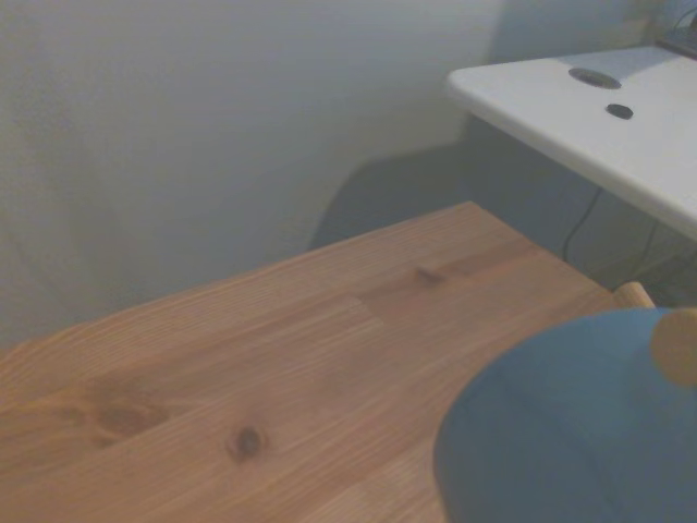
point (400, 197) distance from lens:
99.8 centimeters.
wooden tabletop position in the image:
(273, 359)
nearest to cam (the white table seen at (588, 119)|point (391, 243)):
Point (391, 243).
